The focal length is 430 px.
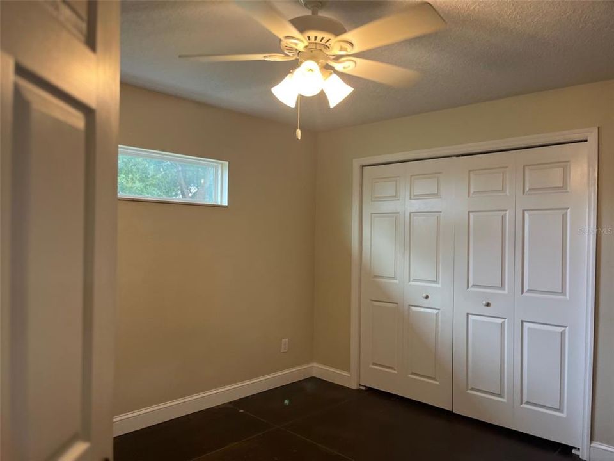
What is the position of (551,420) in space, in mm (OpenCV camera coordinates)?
(1629, 1263, 2875)

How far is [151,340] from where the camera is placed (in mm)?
3051

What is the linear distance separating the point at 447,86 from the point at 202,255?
2.14 metres

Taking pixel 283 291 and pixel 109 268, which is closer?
pixel 109 268

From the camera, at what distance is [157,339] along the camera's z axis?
10.1ft

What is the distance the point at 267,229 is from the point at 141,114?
1.41m

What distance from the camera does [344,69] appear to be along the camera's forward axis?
2.11 meters

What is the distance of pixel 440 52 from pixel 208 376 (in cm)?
279

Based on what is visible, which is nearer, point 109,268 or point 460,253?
point 109,268

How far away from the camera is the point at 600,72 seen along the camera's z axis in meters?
2.56

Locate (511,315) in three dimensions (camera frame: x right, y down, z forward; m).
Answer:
(1.45, 0.61, 3.06)

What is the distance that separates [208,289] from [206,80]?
1554 millimetres

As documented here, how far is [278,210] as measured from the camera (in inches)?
154

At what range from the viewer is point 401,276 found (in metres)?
3.66

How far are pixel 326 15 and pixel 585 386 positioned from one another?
106 inches

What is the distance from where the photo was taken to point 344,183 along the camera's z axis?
404cm

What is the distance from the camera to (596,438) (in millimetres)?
2688

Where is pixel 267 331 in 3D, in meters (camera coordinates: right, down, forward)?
(-0.35, 0.89, 3.82)

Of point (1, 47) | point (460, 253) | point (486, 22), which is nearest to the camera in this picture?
point (1, 47)

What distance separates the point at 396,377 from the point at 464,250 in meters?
1.24

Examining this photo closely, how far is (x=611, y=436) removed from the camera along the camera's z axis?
2.64 meters

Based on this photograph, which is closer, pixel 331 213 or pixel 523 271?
pixel 523 271

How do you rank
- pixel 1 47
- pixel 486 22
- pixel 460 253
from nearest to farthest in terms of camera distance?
pixel 1 47, pixel 486 22, pixel 460 253
